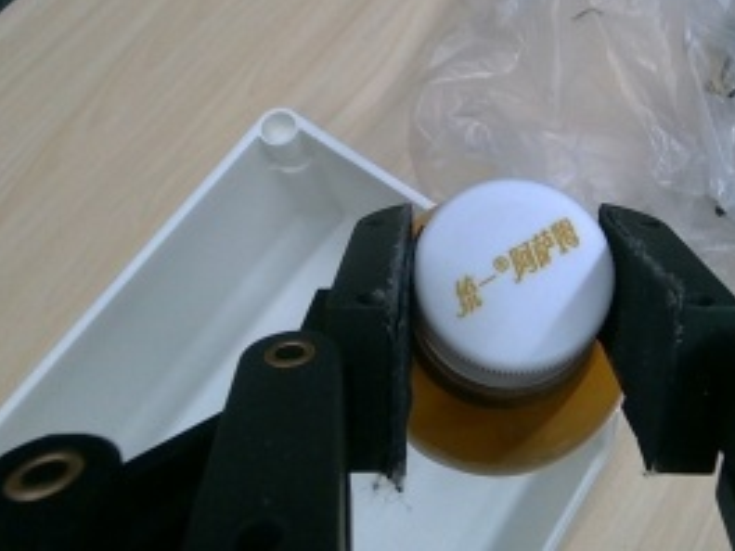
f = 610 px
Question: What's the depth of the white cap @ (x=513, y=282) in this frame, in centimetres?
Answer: Looks like 9.0 centimetres.

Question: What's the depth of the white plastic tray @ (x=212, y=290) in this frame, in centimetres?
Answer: Looks like 30.4 centimetres.

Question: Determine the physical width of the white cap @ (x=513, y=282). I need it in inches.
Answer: I'd put it at 1.2 inches.

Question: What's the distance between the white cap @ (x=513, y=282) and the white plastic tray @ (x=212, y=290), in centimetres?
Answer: My estimate is 25.2 centimetres.

